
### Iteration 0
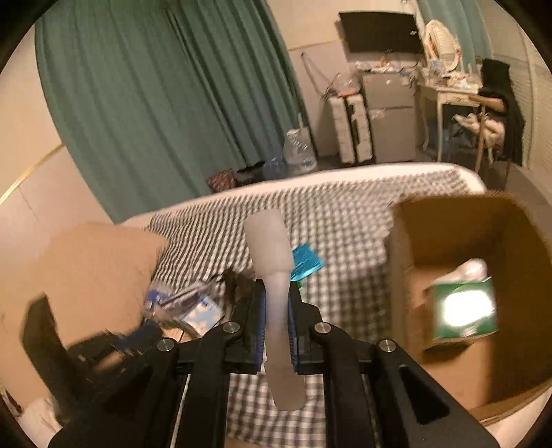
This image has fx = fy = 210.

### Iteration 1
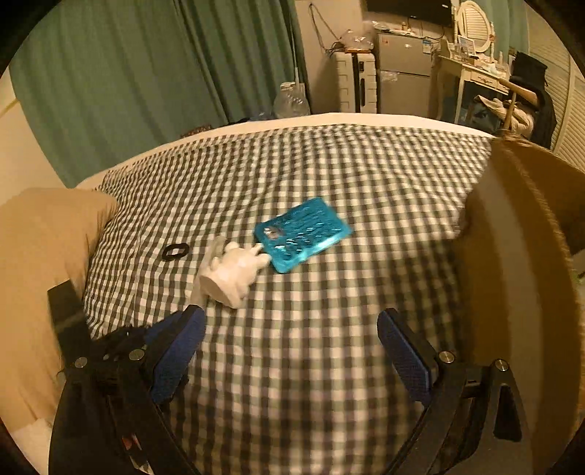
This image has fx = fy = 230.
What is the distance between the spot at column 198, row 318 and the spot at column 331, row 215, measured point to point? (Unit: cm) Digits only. 20.6
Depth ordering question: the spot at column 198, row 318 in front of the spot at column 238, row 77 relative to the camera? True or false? true
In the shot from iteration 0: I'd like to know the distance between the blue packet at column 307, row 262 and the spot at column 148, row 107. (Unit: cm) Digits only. 154.6
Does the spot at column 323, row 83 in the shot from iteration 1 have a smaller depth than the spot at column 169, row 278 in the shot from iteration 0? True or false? false
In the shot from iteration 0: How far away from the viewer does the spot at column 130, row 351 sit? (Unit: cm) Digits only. 14.5
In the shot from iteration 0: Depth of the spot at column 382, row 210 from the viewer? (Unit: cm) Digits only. 42.3
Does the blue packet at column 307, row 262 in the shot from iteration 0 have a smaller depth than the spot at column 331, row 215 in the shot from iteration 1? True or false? false
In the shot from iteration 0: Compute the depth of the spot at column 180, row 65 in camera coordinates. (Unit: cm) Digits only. 140.8
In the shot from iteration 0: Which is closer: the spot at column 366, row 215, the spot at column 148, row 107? spot at column 366, row 215
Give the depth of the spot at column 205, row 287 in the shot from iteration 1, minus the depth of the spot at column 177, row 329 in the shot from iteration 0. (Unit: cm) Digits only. -13.6
